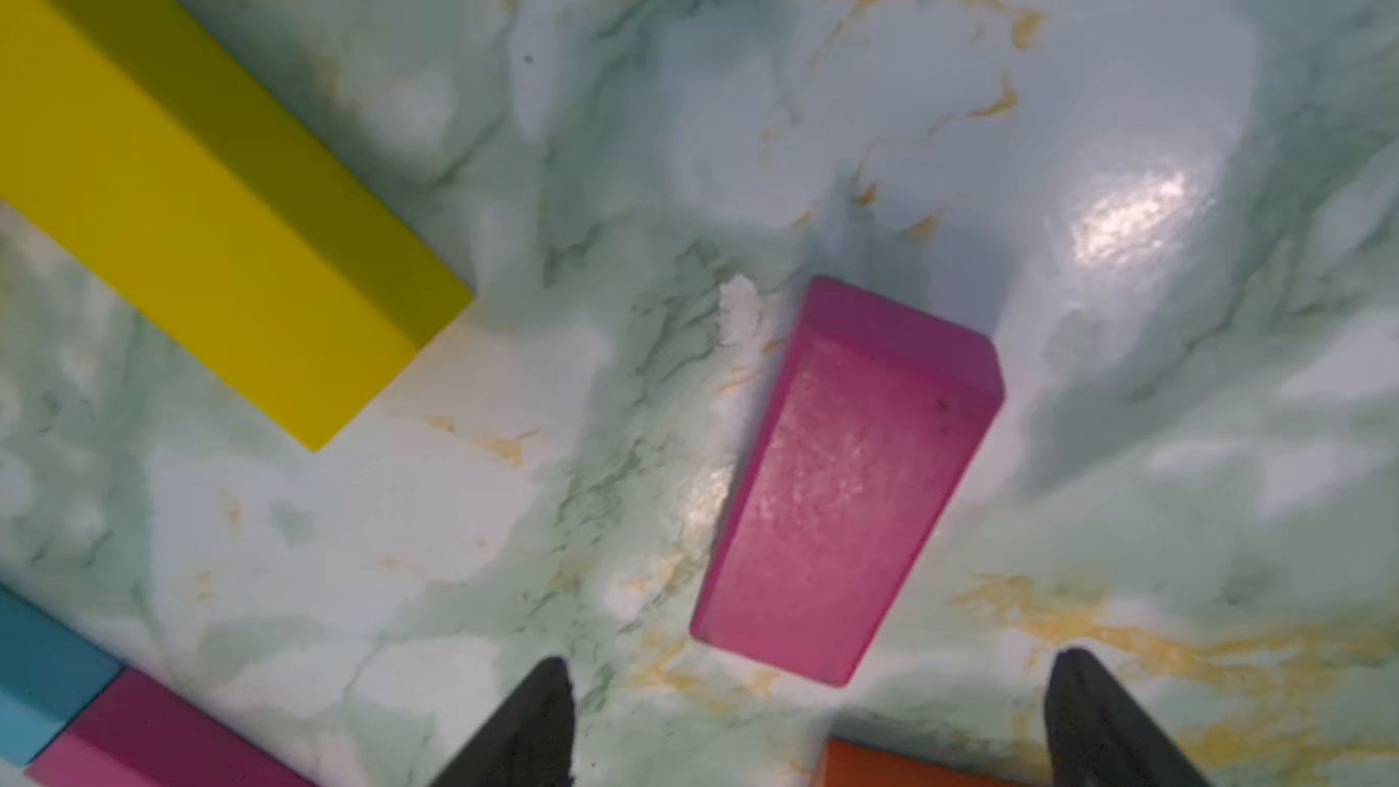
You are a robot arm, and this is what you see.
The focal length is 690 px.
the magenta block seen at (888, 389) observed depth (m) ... 0.090
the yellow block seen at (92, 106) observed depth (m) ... 0.082
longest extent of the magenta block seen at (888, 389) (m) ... 0.060
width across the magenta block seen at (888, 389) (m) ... 0.028
